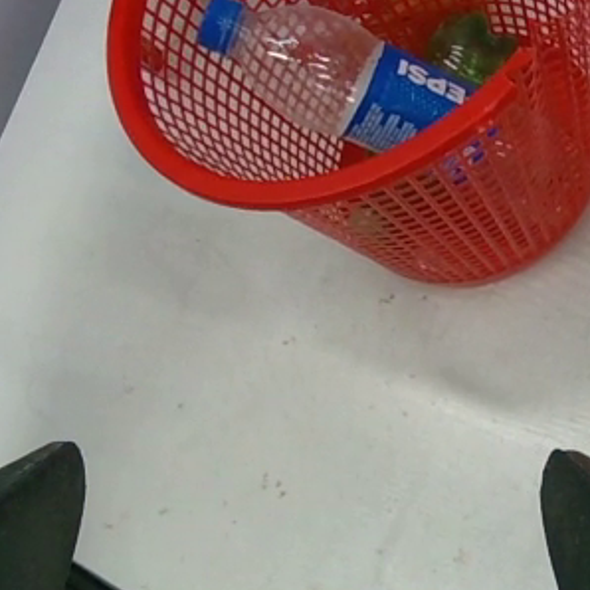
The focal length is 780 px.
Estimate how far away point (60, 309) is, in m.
0.68
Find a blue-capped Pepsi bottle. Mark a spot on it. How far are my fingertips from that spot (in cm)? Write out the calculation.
Where the fingertips would meet: at (309, 462), depth ≈ 14.9 cm
Blue-capped Pepsi bottle: at (313, 64), depth ≈ 42.4 cm
Forward = object depth − fingertip depth = 42.4 − 14.9 = 27.5 cm
Right of the fingertips ≈ -0.3 cm
Down from the fingertips ≈ -18.2 cm
Distance = √(forward² + right² + down²) = √(27.5² + (-0.3)² + (-18.2)²) = 33.0 cm
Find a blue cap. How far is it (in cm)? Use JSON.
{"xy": [220, 24], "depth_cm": 41.8}
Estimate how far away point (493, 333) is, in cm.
49.5
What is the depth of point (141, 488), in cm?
59.1
